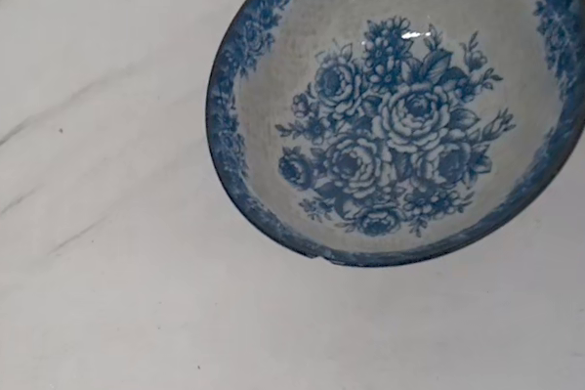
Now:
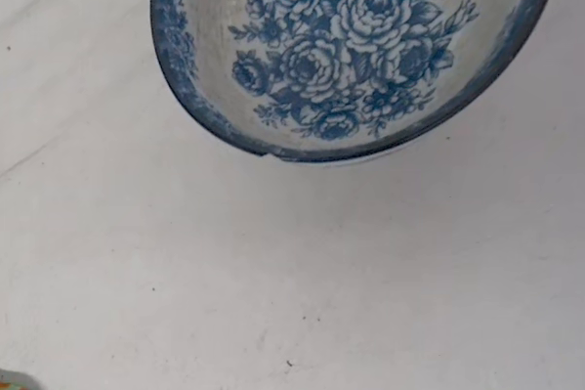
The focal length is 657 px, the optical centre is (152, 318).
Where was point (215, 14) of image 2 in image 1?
[263, 114]
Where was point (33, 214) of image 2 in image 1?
[82, 289]
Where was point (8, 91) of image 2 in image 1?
[59, 171]
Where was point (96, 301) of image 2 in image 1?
[142, 376]
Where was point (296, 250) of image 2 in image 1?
[338, 336]
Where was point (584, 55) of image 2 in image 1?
out of view
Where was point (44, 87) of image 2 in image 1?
[94, 169]
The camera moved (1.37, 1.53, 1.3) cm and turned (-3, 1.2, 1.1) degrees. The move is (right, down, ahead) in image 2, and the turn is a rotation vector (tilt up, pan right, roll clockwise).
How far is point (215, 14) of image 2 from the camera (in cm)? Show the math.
Match in image 1: (263, 114)
Lens distortion: small, but non-square pixels can throw off triangulation
Depth ≈ 24.4 cm
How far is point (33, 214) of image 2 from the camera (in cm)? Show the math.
Match in image 1: (82, 289)
Lens distortion: small, but non-square pixels can throw off triangulation
Depth ≈ 29.8 cm
